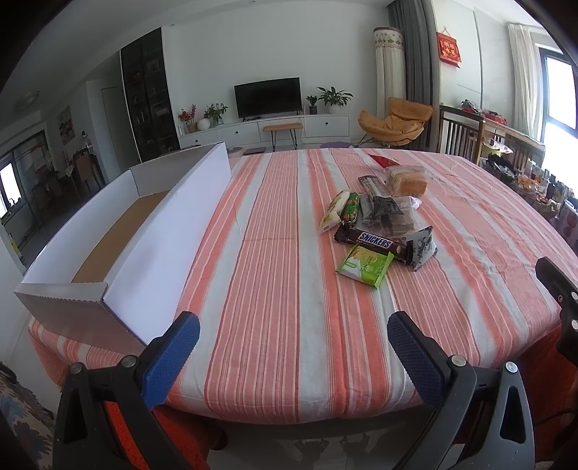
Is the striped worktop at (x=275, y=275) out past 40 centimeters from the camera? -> nope
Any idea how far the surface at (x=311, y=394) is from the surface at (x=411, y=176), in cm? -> 40.2 centimeters
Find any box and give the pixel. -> (x=119, y=231)
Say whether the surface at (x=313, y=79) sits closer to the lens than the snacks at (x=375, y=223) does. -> nope
